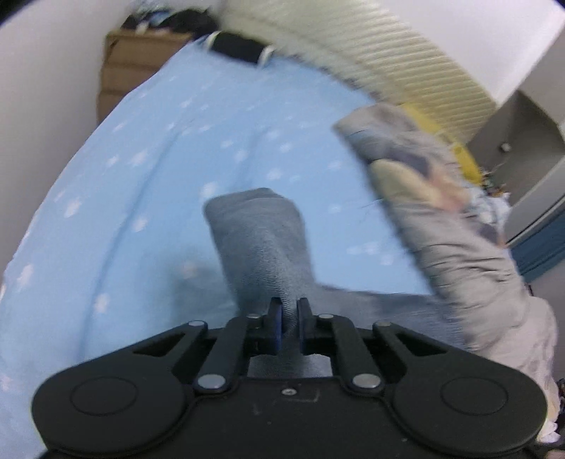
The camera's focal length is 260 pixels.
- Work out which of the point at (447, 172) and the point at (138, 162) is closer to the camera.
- the point at (138, 162)
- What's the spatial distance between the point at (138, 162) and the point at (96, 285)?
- 25.4 cm
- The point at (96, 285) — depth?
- 29.4 cm
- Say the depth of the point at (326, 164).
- 65.9 cm
